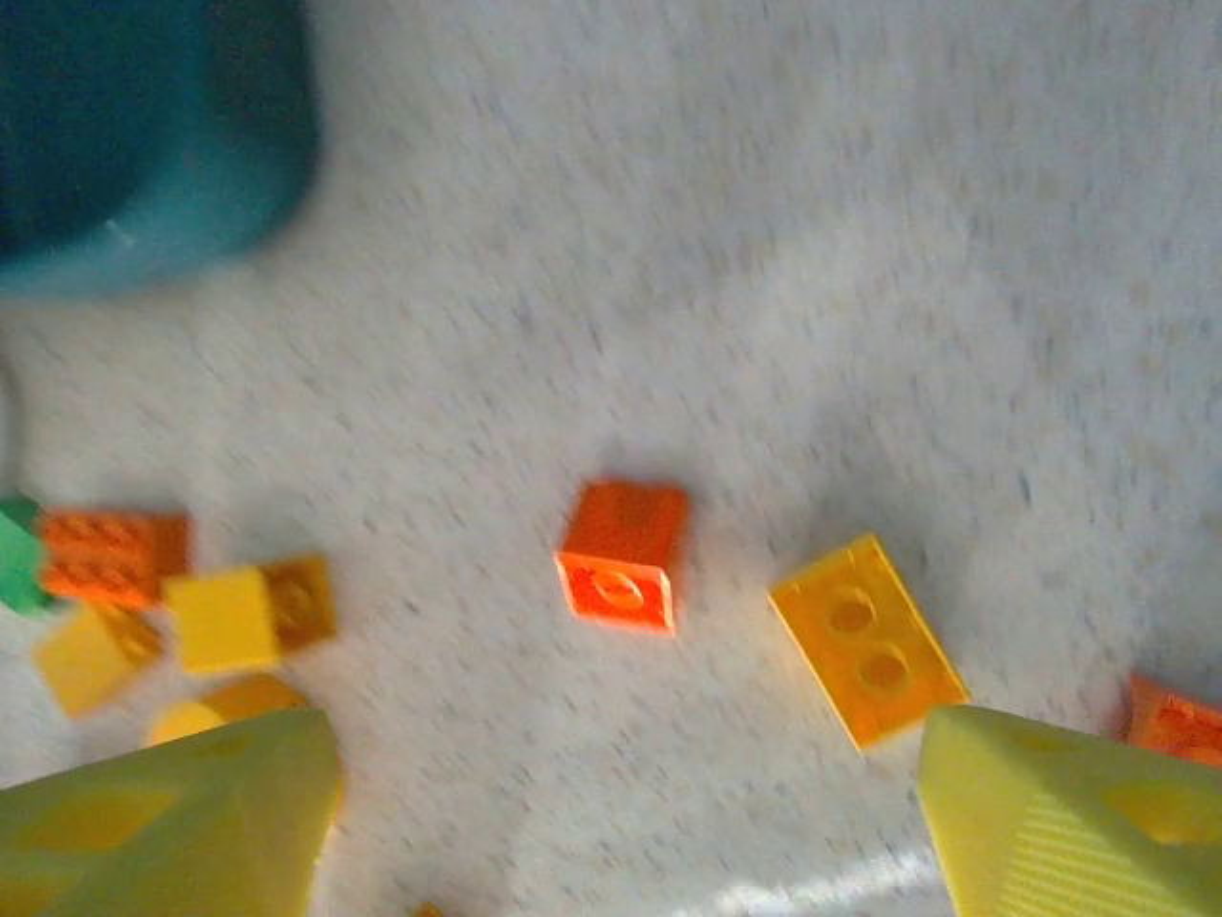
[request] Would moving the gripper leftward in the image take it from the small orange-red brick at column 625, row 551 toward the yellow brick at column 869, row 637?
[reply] no
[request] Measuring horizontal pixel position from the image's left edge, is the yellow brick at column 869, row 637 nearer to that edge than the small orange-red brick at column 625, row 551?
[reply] no
